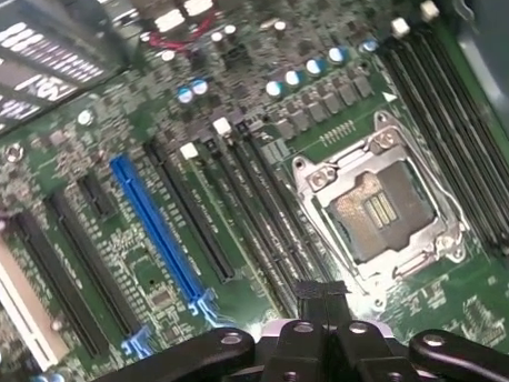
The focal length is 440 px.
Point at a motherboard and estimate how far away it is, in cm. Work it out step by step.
Position in the image: (320, 141)
Edges: (31, 374), (498, 125)
Apparent size = √((498 − 31)² + (374 − 125)²) = 529 px
Real size ≈ 30.5 cm
Distance = focal length × real size ÷ apparent size = 440 × 30.5 ÷ 529 = 25.4 cm
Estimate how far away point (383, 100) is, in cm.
26.2
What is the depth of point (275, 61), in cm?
25.7
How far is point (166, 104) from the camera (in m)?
0.25
